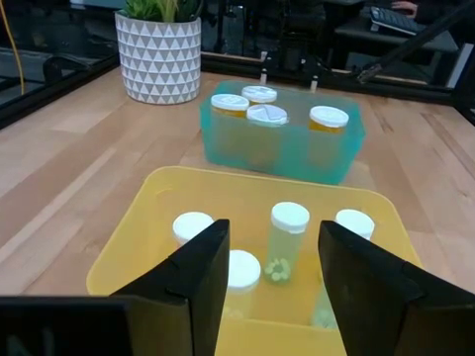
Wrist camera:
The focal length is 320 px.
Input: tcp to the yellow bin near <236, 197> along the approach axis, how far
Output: Approx. 0.148 m.
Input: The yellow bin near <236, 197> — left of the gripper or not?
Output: Yes.
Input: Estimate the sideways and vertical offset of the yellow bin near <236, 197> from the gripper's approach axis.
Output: 0.019 m left, 0.047 m down.
